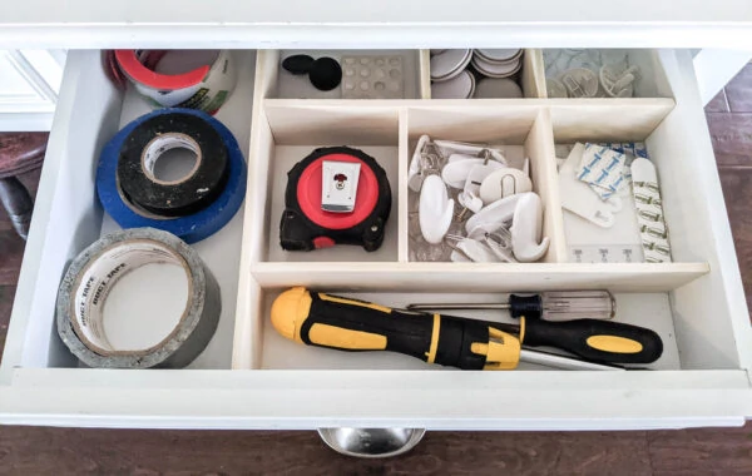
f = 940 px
Question: Please give distance of the red tape measure case at (334, 224) from the roll of black electrical tape at (182, 187). Report lengths in m. A rough figure will do. Return JSON.
Answer: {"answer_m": 0.11}

Question: So how far away from us is the roll of black electrical tape at (182, 187) in this picture? Report lengths in m. A rough figure will do. Return JSON.
Answer: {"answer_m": 0.65}

Question: From this vantage point, how far off is the red tape measure case? Report lengths in m. A rough figure will do. Return JSON.
Answer: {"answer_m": 0.66}

Question: Where along the depth axis is the roll of duct tape at (105, 278), counting from the camera? Report lengths in m. A rough figure will do. Return JSON.
Answer: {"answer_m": 0.64}

Question: Checking: how far is pixel (543, 388) from my camera right now? Report lengths in m. A rough figure will do. Return JSON.
Answer: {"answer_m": 0.57}

Question: The roll of duct tape at (105, 278) to pixel (130, 197), how far? Report lengths in m. A rough figure will do. Return JSON.
Answer: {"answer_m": 0.06}

Question: Are the camera and pixel (130, 197) separated by more than 0.4 m? Return JSON.
Answer: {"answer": true}

